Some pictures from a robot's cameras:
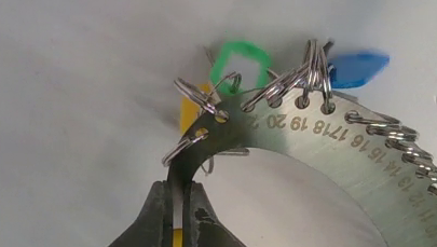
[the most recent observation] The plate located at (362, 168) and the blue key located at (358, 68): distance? Roughly 6.5 centimeters.
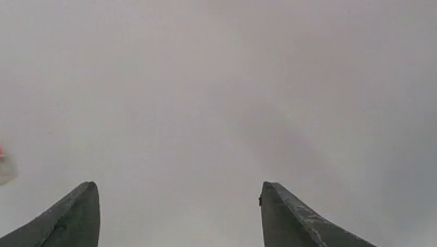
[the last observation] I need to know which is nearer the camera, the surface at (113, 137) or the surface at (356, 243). The surface at (356, 243), it seems.
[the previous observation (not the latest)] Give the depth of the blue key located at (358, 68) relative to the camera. It's 20.0 centimeters away.
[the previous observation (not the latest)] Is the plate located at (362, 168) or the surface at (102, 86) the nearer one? It's the plate located at (362, 168).
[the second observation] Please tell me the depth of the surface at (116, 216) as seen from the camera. 31.4 centimeters.
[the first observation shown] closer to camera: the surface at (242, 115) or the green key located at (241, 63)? The surface at (242, 115) is nearer the lens.
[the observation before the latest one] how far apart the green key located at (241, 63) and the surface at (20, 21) They're about 11.3 centimeters apart.
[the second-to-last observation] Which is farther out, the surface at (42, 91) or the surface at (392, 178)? That's the surface at (42, 91).
